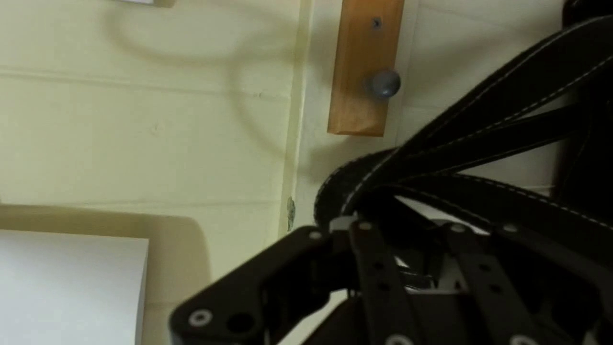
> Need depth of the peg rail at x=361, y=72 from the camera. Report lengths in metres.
Maybe 0.251 metres.
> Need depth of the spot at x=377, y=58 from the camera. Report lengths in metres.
The camera is 0.253 metres from the spot at x=377, y=58.
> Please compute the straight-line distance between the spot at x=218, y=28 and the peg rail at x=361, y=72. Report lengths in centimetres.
Approximately 10.4 centimetres.
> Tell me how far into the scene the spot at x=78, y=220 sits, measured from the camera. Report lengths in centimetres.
23.5 centimetres or so.
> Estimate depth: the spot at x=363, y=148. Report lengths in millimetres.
284 millimetres from the camera.
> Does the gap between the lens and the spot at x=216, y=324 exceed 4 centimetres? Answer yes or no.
Yes.
